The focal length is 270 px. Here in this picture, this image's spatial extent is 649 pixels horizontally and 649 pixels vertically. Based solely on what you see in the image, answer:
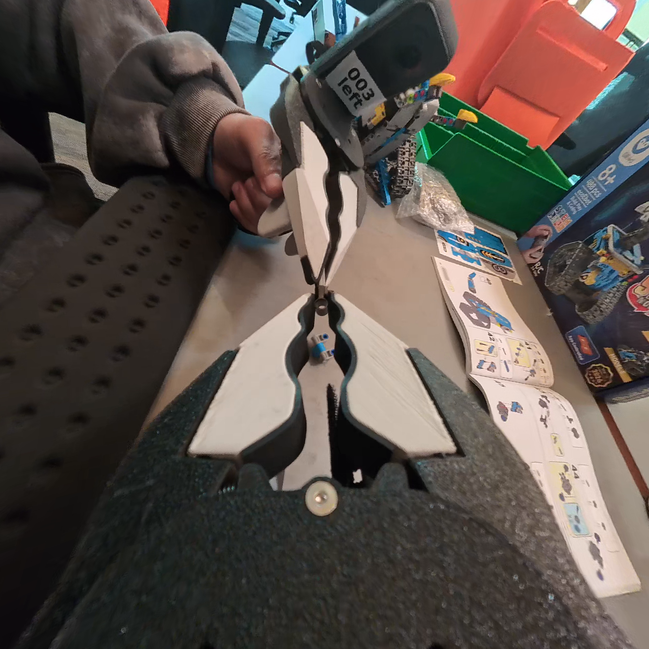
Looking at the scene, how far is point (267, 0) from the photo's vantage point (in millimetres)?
751

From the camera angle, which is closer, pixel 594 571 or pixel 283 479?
pixel 283 479

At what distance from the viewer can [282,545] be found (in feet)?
0.149

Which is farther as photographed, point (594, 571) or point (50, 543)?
point (594, 571)

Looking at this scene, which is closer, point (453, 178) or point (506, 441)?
point (506, 441)

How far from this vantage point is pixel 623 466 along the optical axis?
31.5cm

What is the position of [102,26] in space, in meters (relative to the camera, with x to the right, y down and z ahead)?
(-0.187, -0.251, 0.229)

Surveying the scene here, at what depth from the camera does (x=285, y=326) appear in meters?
0.107

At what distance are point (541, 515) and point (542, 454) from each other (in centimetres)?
29.2

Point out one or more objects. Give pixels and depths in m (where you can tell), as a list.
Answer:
- instruction booklet [509, 368]: 0.316 m
- dark round connector [321, 306]

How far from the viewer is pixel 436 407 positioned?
2.92 inches

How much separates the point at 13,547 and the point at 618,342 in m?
0.566

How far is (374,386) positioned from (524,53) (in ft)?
2.432

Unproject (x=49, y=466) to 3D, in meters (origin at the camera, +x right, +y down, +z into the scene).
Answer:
(-0.136, 0.070, 0.135)

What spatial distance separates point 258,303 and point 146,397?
0.115 m

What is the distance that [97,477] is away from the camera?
5.66 inches

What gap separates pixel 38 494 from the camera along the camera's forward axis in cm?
12.9

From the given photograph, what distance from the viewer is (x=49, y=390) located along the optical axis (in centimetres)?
15.0
